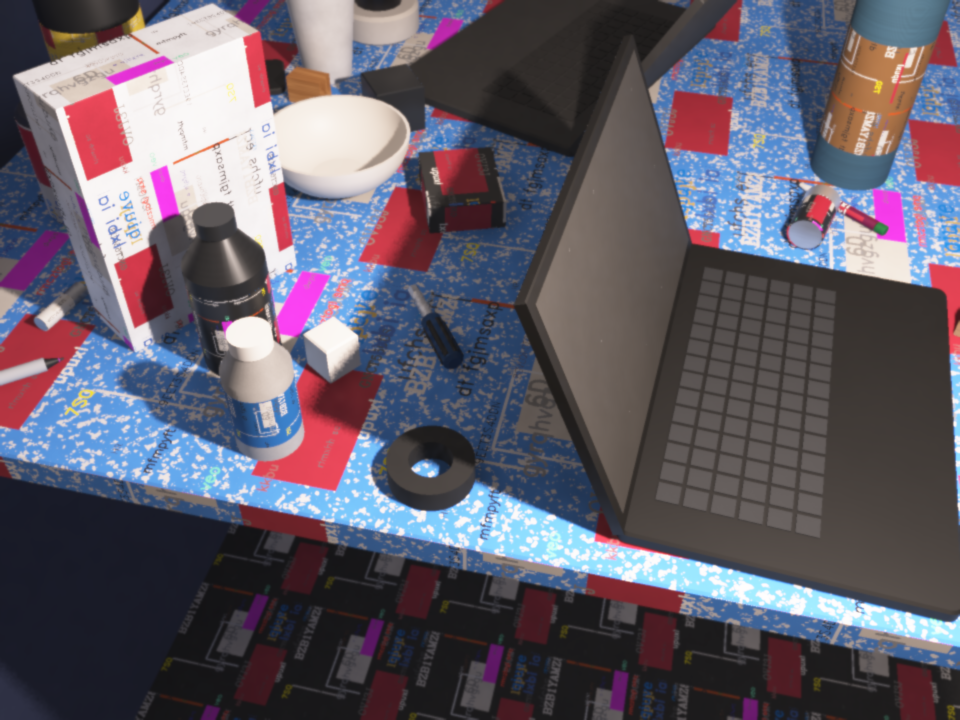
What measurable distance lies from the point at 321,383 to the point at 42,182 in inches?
13.30

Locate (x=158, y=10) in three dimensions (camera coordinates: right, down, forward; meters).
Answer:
(-0.412, -0.448, 1.278)

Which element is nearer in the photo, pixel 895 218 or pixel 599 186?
pixel 599 186

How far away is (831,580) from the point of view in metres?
0.65

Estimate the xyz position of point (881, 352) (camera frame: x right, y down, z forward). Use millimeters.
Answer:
(321, -6, 797)

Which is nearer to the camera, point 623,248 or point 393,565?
point 623,248

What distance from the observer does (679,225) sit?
860mm

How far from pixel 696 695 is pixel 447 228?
101.4 cm

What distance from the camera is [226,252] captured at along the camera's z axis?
28.16 inches

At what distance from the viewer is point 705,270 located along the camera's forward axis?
34.11 inches

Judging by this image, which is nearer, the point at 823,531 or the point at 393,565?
the point at 823,531

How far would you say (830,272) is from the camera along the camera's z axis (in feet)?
2.85

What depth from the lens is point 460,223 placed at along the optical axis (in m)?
0.92

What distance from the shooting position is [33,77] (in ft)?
2.23

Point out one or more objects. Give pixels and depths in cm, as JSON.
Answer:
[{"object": "screwdriver", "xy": [437, 332], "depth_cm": 80.1}, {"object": "cube", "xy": [397, 92], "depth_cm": 100.3}]

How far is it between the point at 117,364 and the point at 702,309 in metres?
0.48

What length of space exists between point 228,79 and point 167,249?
14.0 centimetres

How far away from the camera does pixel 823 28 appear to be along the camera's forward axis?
121.5 cm
